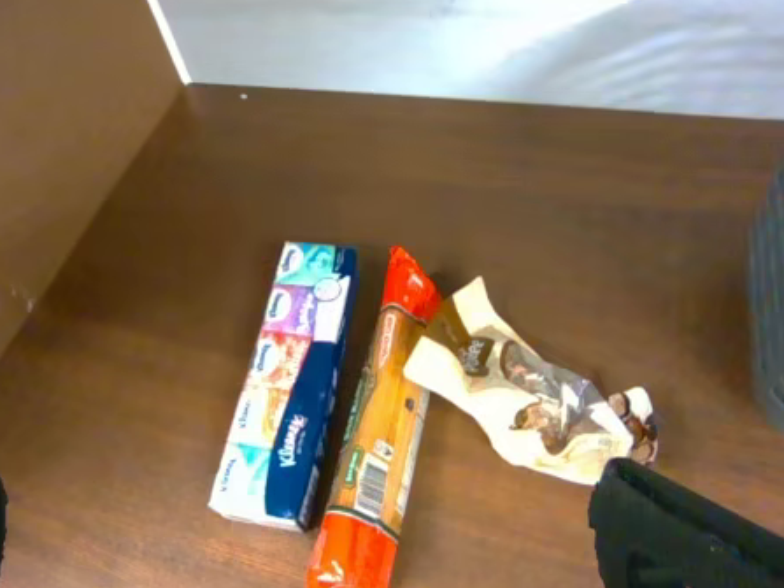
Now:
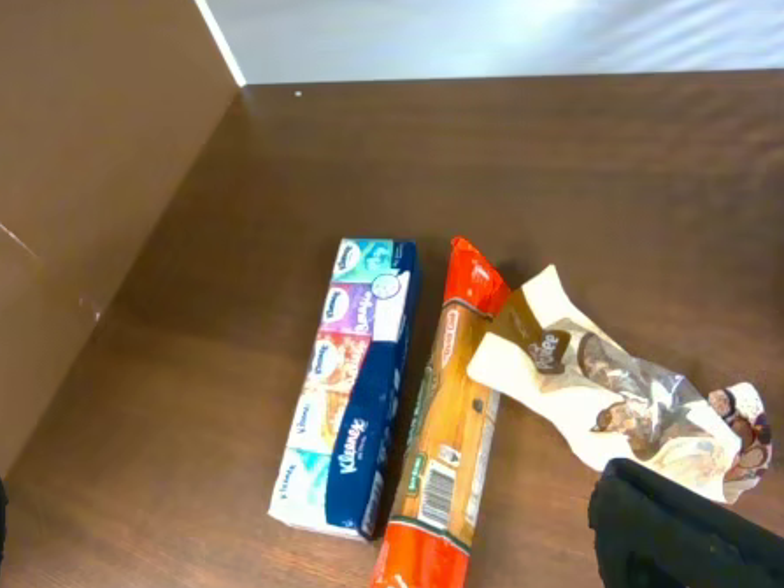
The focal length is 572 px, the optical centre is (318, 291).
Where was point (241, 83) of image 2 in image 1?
[186, 81]
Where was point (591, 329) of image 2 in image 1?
[512, 336]
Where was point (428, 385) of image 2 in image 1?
[366, 384]
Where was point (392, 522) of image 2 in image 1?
[329, 512]
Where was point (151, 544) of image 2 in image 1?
[84, 539]
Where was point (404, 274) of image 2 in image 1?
[344, 279]
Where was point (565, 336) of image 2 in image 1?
[489, 342]
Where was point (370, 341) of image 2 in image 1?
[311, 341]
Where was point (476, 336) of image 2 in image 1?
[411, 339]
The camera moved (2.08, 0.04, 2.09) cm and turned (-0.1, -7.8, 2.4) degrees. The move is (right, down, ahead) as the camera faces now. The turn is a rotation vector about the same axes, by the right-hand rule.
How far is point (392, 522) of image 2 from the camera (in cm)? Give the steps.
Match in image 1: (329, 512)
Lens distortion: small
Without the rotation = (329, 512) rotated by (0.1, 7.8, -2.4) degrees = (417, 511)
Disparity in x = 417 − 392 = 25 px
Pixels from centre = 417 − 318 = 99 px
Depth = (focal length × move right − pixels from centre × move ahead) / disparity = (572 × 2.08 − 99 × 2.09) / 25 = (1189.76 − 206.91) / 25 = 982.85 / 25 = 39.3 cm
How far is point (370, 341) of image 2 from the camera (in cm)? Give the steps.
Match in image 1: (311, 341)
Lens distortion: small
Without the rotation = (311, 341) rotated by (0.1, 7.8, -2.4) degrees = (391, 339)
Disparity in x = 391 − 370 = 21 px
Pixels from centre = 391 − 318 = 73 px
Depth = (focal length × move right − pixels from centre × move ahead) / disparity = (572 × 2.08 − 73 × 2.09) / 21 = (1189.76 − 152.57) / 21 = 1037.19 / 21 = 49.4 cm
